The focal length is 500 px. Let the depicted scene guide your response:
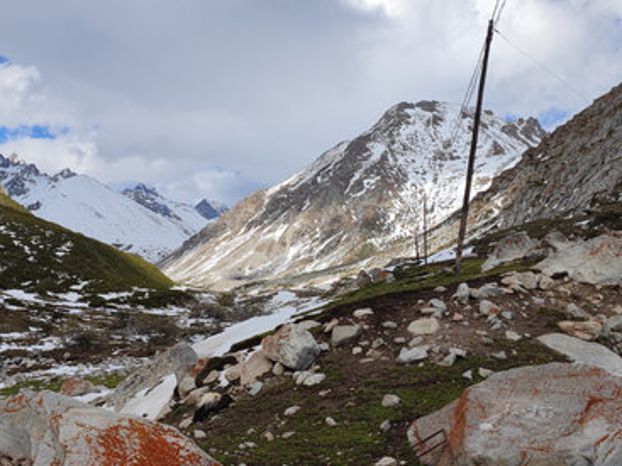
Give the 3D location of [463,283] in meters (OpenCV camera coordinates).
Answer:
(7.18, 2.45, 25.62)

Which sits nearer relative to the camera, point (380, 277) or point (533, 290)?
point (533, 290)

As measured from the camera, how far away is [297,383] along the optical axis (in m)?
21.1

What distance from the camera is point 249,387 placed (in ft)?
73.0

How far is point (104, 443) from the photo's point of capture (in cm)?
989

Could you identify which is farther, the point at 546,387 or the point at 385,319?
the point at 385,319

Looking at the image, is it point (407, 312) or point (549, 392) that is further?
point (407, 312)

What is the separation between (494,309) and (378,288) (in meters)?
19.3

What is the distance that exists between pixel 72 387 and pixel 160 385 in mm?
14147

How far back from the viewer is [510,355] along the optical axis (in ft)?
66.9

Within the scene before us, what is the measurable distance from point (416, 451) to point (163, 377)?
64.4 feet

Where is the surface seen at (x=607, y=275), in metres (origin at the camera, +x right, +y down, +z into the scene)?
(13.65, 1.98, 25.79)

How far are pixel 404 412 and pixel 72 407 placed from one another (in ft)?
34.3

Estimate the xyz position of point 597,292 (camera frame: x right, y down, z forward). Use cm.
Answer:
(1279, 269, 2496)

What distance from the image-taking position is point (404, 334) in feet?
75.3

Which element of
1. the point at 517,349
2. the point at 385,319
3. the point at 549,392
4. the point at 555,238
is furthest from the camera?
the point at 555,238

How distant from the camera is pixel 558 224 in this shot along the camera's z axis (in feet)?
227

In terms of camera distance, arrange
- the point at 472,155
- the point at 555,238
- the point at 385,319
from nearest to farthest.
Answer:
the point at 385,319 → the point at 472,155 → the point at 555,238

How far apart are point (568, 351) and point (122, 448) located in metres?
17.2

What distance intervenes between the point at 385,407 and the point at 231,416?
6.29 metres

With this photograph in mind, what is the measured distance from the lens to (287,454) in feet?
51.1

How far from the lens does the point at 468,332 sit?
22.3 metres

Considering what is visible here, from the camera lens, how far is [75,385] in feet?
128
